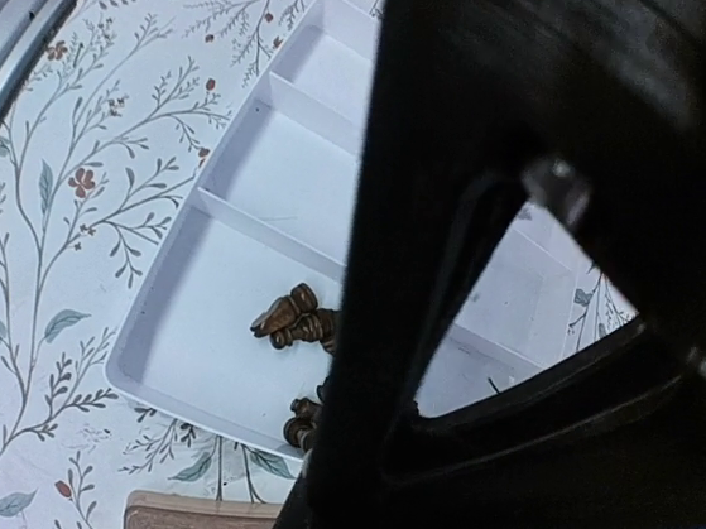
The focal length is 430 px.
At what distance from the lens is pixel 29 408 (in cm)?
17.3

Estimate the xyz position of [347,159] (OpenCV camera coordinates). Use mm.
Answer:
(-3, -67, 270)

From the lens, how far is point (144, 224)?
214 millimetres

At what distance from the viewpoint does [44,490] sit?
0.167 meters

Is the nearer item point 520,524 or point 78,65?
point 520,524

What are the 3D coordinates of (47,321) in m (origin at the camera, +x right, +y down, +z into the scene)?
(-0.159, 0.030, 0.184)

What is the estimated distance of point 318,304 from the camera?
246 mm

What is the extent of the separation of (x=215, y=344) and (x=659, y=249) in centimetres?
21.9

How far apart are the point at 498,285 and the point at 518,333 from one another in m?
0.041

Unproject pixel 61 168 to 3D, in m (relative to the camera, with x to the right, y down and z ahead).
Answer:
(-0.161, -0.052, 0.197)

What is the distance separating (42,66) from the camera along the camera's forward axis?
195 millimetres

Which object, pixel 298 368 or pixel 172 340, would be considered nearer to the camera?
pixel 172 340

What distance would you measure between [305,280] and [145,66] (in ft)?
0.542

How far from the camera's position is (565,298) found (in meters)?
0.300

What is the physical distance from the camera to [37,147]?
0.191m

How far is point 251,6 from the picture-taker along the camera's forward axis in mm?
260

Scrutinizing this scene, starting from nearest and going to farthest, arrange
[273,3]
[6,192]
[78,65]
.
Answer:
[6,192], [78,65], [273,3]

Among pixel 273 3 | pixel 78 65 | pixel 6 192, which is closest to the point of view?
pixel 6 192

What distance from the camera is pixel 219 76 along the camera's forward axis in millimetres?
243

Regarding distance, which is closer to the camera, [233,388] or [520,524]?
[520,524]

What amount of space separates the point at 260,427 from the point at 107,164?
16.8 cm

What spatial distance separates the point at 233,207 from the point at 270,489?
0.157 metres

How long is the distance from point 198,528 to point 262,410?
7.4 cm
